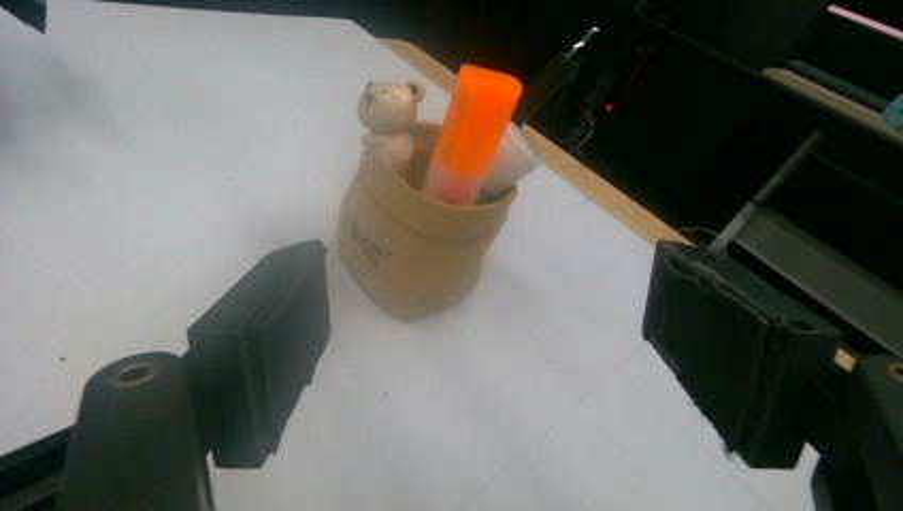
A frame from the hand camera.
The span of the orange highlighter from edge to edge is 23mm.
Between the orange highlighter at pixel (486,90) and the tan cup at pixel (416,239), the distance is 73mm.
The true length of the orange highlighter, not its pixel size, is 56mm.
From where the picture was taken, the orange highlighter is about 170mm away.
